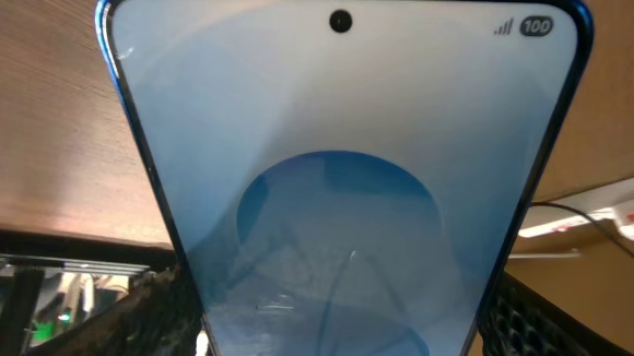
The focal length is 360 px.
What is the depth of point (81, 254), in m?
0.37
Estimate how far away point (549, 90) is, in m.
0.06
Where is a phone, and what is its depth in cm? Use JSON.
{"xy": [341, 127], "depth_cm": 6.6}
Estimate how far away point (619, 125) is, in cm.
27.4
